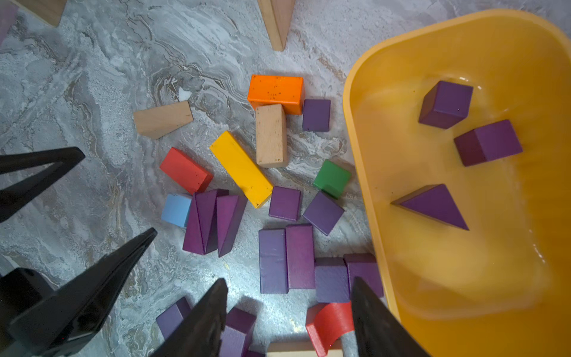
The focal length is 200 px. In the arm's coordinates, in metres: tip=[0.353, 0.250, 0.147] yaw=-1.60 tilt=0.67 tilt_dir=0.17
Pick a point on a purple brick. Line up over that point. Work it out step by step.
Purple brick: pixel (324, 212)
Where the gripper would land: (303, 250)
Offset right in the picture ≈ 0.021 m
Offset up in the picture ≈ 0.035 m
Picture right, in the arm's axes = (cos(yaw), sin(yaw)) = (cos(-1.60), sin(-1.60)) = (-0.029, -1.000)
Picture up, in the arm's axes = (-sin(yaw), cos(yaw)) = (1.000, -0.029)
Move = offset right × picture right + offset up × picture up = 0.021 × (-0.029, -1.000) + 0.035 × (1.000, -0.029) = (0.034, -0.022) m
Goal = tip + move = (0.353, 0.250) + (0.034, -0.022) = (0.387, 0.228) m
Length of the move = √(0.034² + (-0.022)²) = 0.040 m
Lined up before the move (within 0.02 m)? 0.040 ≥ 0.02, so no
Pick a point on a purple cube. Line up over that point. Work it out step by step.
Purple cube: pixel (445, 109)
Where the gripper would land: (303, 250)
Offset right in the picture ≈ 0.131 m
Offset up in the picture ≈ 0.122 m
Picture right, in the arm's axes = (cos(yaw), sin(yaw)) = (cos(-1.60), sin(-1.60)) = (-0.029, -1.000)
Picture up, in the arm's axes = (-sin(yaw), cos(yaw)) = (1.000, -0.029)
Move = offset right × picture right + offset up × picture up = 0.131 × (-0.029, -1.000) + 0.122 × (1.000, -0.029) = (0.118, -0.135) m
Goal = tip + move = (0.353, 0.250) + (0.118, -0.135) = (0.471, 0.115) m
Length of the move = √(0.118² + (-0.135)²) = 0.179 m
Lined up before the move (within 0.02 m)? 0.179 ≥ 0.02, so no
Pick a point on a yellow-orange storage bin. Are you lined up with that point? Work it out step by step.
Yellow-orange storage bin: pixel (478, 286)
Where the gripper would land: (303, 250)
Offset right in the picture ≈ 0.162 m
Offset up in the picture ≈ -0.027 m
Picture right, in the arm's axes = (cos(yaw), sin(yaw)) = (cos(-1.60), sin(-1.60)) = (-0.029, -1.000)
Picture up, in the arm's axes = (-sin(yaw), cos(yaw)) = (1.000, -0.029)
Move = offset right × picture right + offset up × picture up = 0.162 × (-0.029, -1.000) + (-0.027) × (1.000, -0.029) = (-0.032, -0.161) m
Goal = tip + move = (0.353, 0.250) + (-0.032, -0.161) = (0.321, 0.089) m
Length of the move = √((-0.032)² + (-0.161)²) = 0.164 m
Lined up (within 0.02 m)? 0.164 ≥ 0.02, so no
